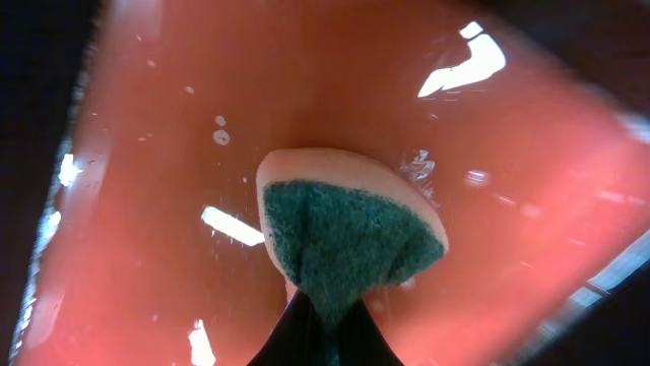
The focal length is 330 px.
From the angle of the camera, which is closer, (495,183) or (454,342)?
(495,183)

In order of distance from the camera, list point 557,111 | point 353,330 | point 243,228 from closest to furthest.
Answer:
point 353,330 → point 557,111 → point 243,228

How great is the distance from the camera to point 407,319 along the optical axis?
0.123 metres

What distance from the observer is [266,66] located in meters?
0.094

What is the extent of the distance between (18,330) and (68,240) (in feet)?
0.184

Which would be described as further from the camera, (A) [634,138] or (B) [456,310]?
(B) [456,310]

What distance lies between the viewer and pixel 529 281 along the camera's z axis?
0.115m

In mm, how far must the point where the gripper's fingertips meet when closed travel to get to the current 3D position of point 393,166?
45

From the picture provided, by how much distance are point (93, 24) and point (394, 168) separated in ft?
0.314

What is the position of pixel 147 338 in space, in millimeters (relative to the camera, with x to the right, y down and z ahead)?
(-78, 67, 143)

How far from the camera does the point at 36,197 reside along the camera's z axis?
0.360 ft

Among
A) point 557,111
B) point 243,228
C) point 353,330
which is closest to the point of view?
point 353,330

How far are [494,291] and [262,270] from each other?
8.4cm

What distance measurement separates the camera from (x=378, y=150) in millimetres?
100

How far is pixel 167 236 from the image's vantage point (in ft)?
0.395

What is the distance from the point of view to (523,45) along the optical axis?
0.280 ft

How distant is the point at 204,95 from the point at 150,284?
8.1 centimetres

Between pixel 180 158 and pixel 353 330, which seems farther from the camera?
pixel 180 158

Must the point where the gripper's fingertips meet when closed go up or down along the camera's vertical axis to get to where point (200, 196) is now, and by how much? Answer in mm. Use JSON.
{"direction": "up", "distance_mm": 29}

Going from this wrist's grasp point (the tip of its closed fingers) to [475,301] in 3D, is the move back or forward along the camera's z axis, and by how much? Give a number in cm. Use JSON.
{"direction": "forward", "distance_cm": 2.4}

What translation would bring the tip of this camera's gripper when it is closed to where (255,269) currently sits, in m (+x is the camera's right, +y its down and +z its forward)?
(-0.025, -0.002, 0.026)

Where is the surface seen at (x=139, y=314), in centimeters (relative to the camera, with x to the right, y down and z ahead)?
(-7.8, 5.5, 13.7)

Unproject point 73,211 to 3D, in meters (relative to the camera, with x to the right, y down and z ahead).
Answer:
(-0.092, 0.010, 0.118)

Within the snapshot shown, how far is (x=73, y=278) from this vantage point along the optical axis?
13.2cm

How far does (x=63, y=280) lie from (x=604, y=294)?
0.659 ft

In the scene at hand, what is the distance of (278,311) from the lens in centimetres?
12.9
